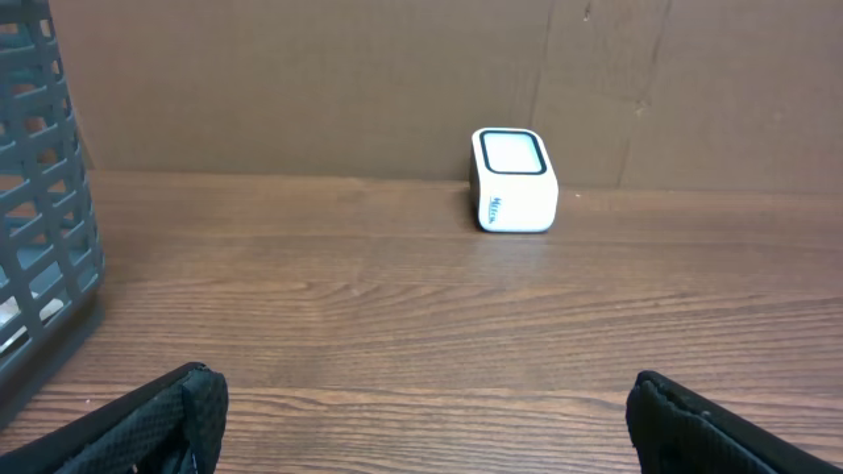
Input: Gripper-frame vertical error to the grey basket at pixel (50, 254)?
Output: down 2.1 inches
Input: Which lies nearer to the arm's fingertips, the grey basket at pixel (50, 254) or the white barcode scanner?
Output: the grey basket
